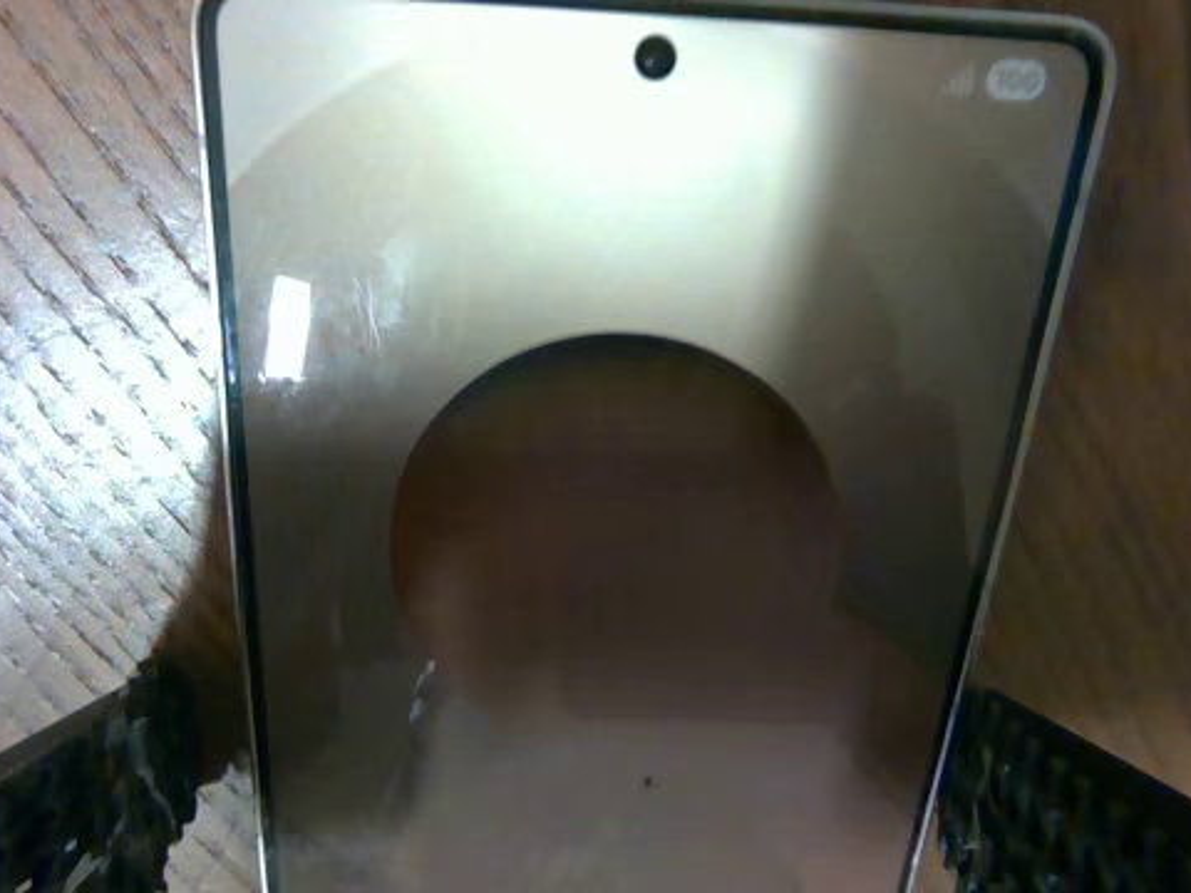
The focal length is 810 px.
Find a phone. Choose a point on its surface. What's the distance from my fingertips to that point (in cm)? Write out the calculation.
Where the fingertips would meet: pixel (566, 732), depth ≈ 9.5 cm
Phone: pixel (748, 189), depth ≈ 7.4 cm
Forward = object depth - fingertip depth = 7.4 - 9.5 = -2.1 cm
Right of the fingertips ≈ 1.7 cm
Down from the fingertips ≈ -5.7 cm
Distance = √(forward² + right² + down²) = √((-2.1)² + 1.7² + (-5.7)²) = 6.3 cm
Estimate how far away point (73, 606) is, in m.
0.092
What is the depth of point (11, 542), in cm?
8.9
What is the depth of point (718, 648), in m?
0.091
